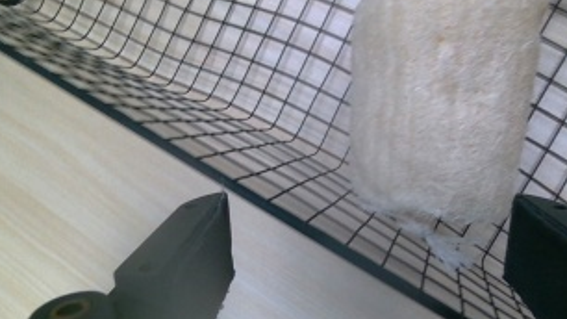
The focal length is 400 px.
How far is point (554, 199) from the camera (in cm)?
17.2
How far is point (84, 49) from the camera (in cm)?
22.9
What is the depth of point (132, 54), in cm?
22.6
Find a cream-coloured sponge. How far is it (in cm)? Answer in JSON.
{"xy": [447, 26], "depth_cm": 11.8}
